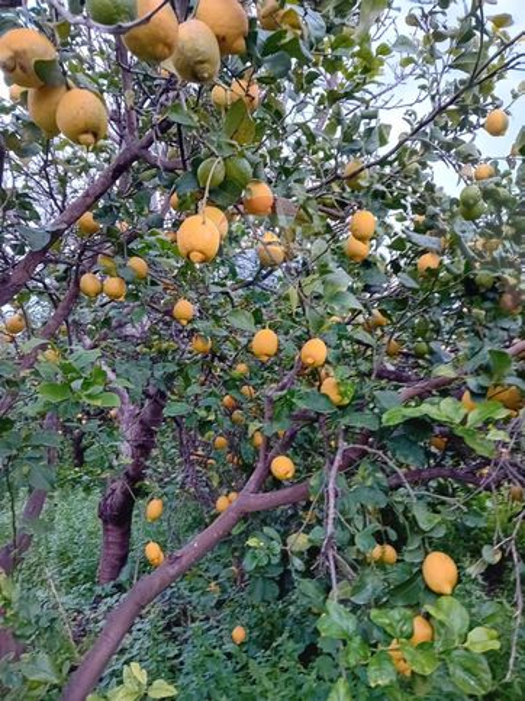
The width of the yellow lemon near x=440, y=572 is 0.06 meters.
Comparing the green leaf near x=448, y=621 with the tree trunk near x=128, y=482, the object at greater depth is the tree trunk.
The estimated width of the ripe lemon near x=196, y=52 is 0.07 meters.
